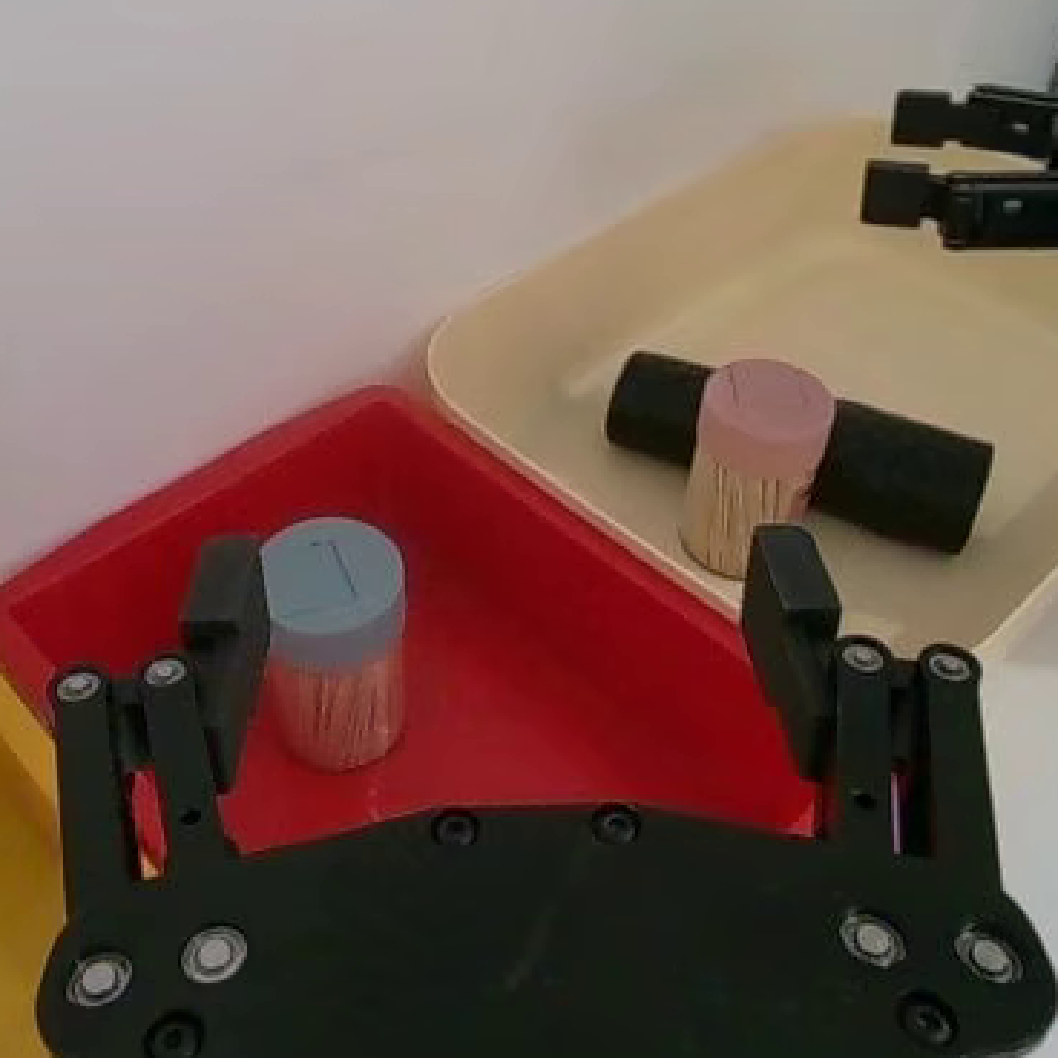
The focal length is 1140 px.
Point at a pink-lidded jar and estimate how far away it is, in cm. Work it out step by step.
Location: (751, 458)
Edges: (692, 454), (812, 484)
Apparent size = √((812 - 692)² + (484 - 454)²) = 124 px
Actual size ≈ 5.1 cm
Depth = focal length × actual size / apparent size = 1140 × 5.1 / 124 = 46.9 cm
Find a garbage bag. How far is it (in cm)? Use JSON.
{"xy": [901, 475], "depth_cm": 48.9}
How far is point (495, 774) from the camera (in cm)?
40.3
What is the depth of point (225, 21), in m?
0.342
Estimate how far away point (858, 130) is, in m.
0.649
